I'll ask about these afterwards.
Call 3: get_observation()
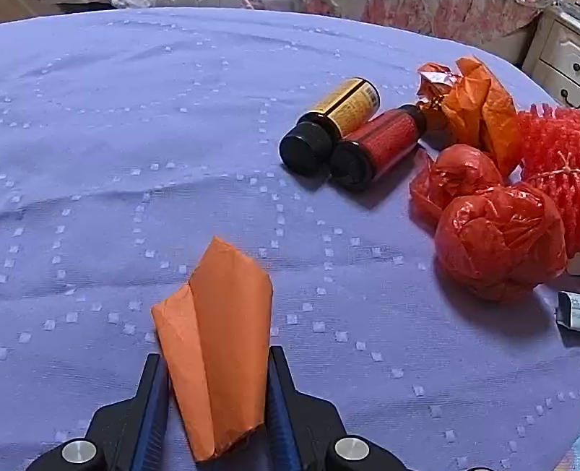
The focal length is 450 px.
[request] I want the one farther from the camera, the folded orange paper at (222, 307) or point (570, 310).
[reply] point (570, 310)
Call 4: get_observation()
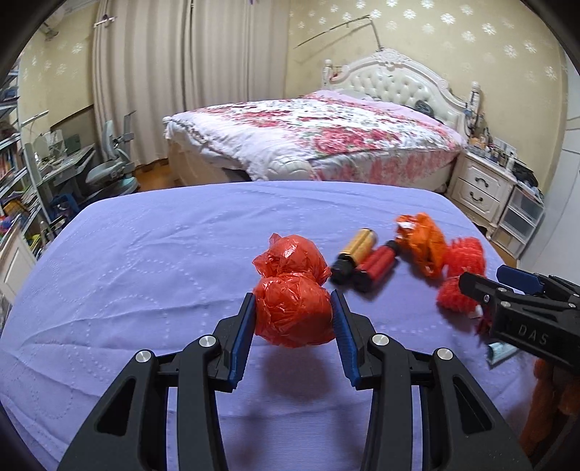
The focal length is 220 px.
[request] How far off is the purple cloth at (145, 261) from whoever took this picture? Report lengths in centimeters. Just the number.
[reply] 21.3
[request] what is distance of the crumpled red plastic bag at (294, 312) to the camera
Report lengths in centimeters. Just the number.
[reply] 10.2
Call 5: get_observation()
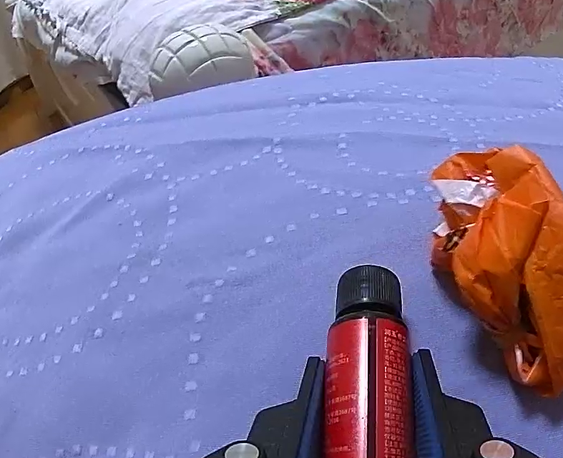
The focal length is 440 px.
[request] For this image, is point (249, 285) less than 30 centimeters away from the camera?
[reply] yep
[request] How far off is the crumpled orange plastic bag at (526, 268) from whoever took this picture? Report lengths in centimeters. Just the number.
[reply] 9.8
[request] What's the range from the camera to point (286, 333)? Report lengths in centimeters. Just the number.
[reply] 13.8
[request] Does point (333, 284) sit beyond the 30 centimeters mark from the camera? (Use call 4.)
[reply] nope
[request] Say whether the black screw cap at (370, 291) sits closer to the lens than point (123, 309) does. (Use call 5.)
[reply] yep
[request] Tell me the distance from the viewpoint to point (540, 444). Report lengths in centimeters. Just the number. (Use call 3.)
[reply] 12.6
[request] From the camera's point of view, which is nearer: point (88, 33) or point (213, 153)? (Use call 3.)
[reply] point (213, 153)
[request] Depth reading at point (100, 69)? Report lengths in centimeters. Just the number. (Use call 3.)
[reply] 23.5
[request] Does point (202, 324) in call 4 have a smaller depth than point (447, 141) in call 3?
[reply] yep
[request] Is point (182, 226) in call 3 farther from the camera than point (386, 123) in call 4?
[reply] nope
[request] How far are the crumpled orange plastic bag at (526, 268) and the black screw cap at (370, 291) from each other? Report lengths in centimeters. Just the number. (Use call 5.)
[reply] 4.3
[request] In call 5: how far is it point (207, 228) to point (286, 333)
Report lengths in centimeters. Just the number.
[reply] 6.1
